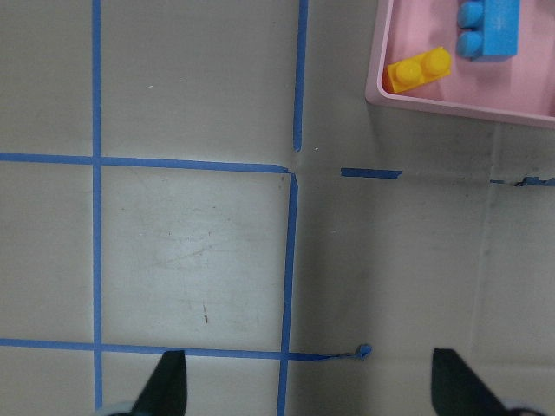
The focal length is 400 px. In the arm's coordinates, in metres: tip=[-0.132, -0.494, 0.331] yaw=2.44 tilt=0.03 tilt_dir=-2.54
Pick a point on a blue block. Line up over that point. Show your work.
Blue block: at (490, 41)
Going straight down, the gripper lands at: (289, 233)
Gap right in the picture ≈ 0.219 m
Gap up in the picture ≈ 0.211 m
Picture right, in the arm's axes = (cos(yaw), sin(yaw)) = (cos(2.44), sin(2.44)) = (-0.764, 0.645)
Picture up, in the arm's axes = (-sin(yaw), cos(yaw)) = (-0.645, -0.764)
Move = gap right × picture right + gap up × picture up = 0.219 × (-0.764, 0.645) + 0.211 × (-0.645, -0.764) = (-0.303, -0.020) m
Goal = tip + move = (-0.132, -0.494) + (-0.303, -0.020) = (-0.435, -0.514) m
Distance to move = √((-0.303)² + (-0.020)²) = 0.304 m
Lined up before the move (within 0.02 m)? 0.304 ≥ 0.02, so no
